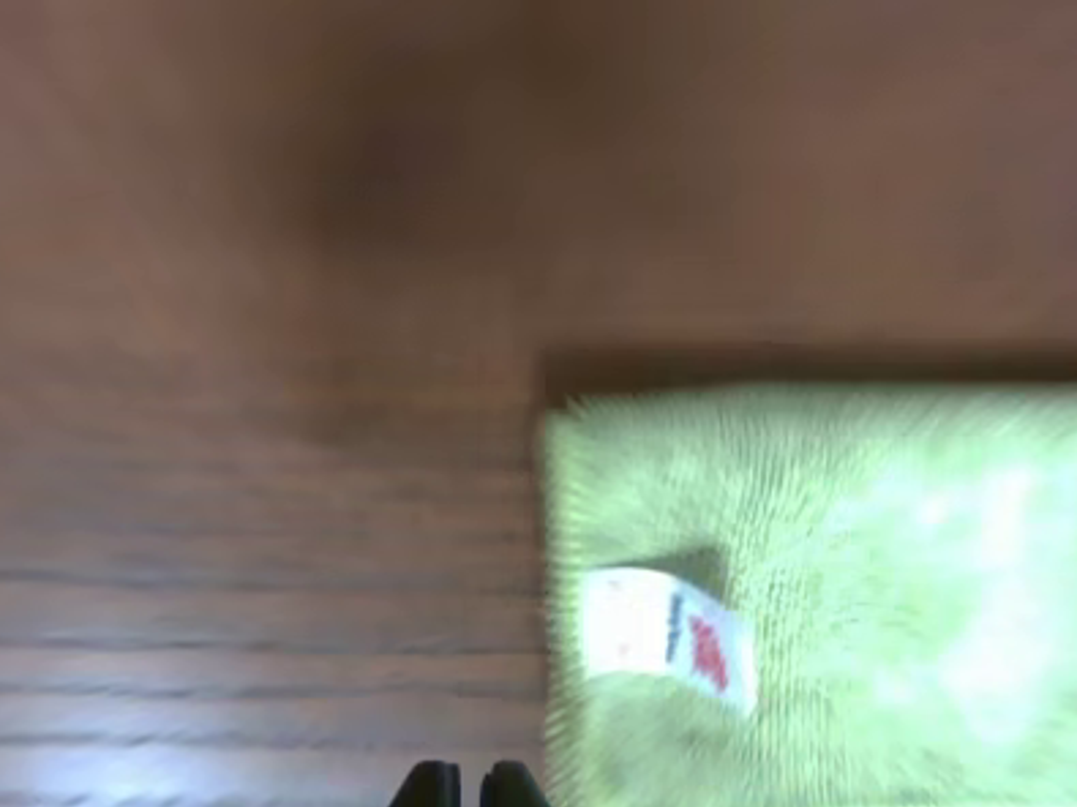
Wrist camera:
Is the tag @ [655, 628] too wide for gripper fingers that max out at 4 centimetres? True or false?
false
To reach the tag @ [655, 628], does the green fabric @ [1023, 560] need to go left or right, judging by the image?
left
